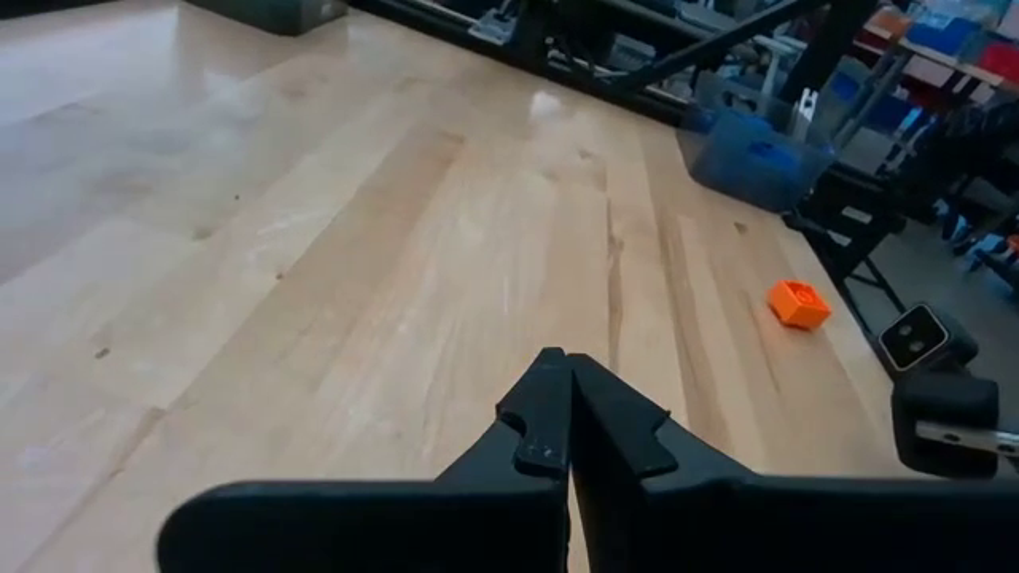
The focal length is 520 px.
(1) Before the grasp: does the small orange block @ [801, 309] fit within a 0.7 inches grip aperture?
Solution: No.
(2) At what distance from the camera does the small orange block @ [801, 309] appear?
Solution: 398 millimeters.
